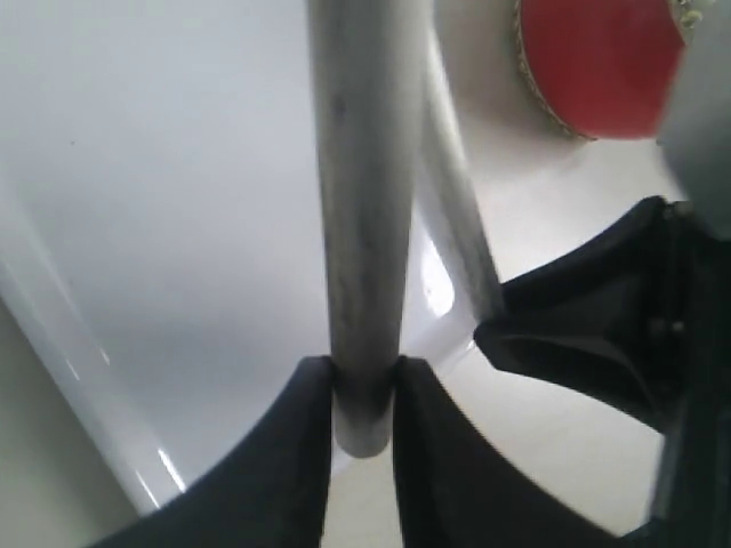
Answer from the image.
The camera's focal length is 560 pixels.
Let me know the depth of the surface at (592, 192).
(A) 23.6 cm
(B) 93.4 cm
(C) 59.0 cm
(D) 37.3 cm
D
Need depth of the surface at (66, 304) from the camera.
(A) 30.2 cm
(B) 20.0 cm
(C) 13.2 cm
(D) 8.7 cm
B
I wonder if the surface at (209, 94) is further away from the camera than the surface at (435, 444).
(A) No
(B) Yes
B
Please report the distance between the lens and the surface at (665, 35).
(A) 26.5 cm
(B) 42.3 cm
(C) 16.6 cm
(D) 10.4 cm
A
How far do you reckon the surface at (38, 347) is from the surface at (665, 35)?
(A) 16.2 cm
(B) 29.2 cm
B
